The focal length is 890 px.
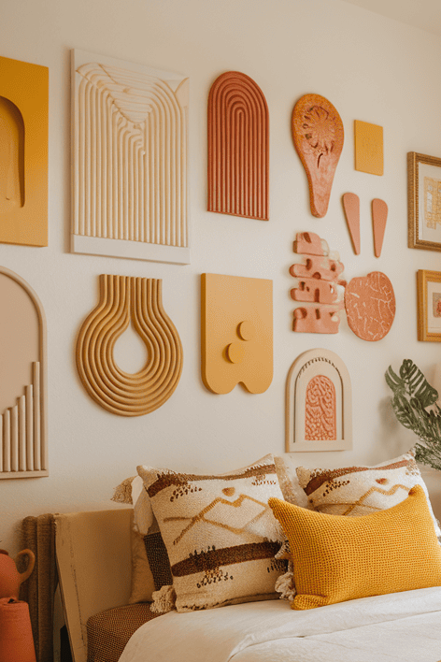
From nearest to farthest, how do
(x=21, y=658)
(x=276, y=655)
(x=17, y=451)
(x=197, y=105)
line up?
(x=276, y=655) → (x=21, y=658) → (x=17, y=451) → (x=197, y=105)

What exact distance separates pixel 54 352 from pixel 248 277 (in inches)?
32.9

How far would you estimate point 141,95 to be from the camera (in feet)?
10.3

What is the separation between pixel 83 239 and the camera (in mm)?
2958

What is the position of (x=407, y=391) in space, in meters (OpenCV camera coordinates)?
(0.80, 0.26, 3.74)

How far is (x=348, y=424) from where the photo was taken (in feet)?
11.8

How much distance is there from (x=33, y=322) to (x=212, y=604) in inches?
41.7

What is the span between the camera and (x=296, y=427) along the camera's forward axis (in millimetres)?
3439

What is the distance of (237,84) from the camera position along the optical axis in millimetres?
3386

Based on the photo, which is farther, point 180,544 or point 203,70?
point 203,70

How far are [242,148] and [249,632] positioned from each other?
1.90 m

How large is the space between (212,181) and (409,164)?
43.1 inches

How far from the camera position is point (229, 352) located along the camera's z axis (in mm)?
3241

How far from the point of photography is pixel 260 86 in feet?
11.4

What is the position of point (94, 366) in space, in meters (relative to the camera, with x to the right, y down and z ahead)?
(-0.41, 0.12, 2.94)

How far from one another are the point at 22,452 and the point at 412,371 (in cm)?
173

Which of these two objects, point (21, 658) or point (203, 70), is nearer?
point (21, 658)

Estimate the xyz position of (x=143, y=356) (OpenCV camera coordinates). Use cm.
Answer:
(-26, 9, 307)

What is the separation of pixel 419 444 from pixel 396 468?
2.55ft

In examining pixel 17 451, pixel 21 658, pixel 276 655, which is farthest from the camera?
pixel 17 451

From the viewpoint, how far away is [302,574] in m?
2.40

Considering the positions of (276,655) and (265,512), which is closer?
(276,655)

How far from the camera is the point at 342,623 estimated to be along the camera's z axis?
216 cm
